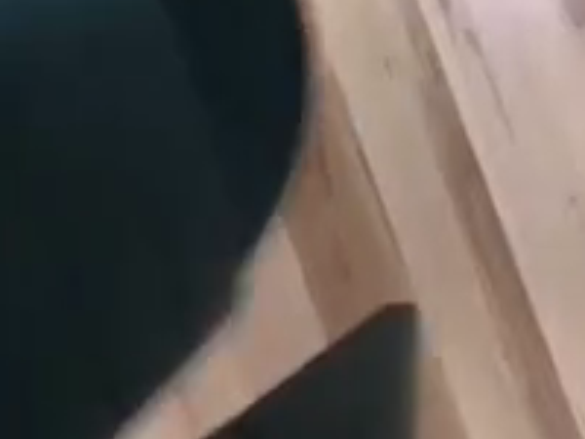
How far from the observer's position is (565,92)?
0.38m

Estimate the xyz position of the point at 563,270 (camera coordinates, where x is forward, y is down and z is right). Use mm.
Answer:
(380, 21, 112)

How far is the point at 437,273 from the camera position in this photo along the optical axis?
15.67 inches

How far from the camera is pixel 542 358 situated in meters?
0.38

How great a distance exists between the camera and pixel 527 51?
15.18 inches

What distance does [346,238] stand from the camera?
1.349ft

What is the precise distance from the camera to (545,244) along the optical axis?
38.3cm

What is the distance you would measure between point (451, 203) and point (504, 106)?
4.6 centimetres

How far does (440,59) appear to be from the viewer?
39.8 centimetres

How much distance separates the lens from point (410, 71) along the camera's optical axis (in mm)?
402

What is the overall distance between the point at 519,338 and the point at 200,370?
141mm

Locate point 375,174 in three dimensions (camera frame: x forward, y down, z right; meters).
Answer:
(0.407, -0.019, 0.037)

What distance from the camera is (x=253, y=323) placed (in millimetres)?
425

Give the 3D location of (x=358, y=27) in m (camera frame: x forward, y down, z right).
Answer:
(0.410, -0.083, 0.029)
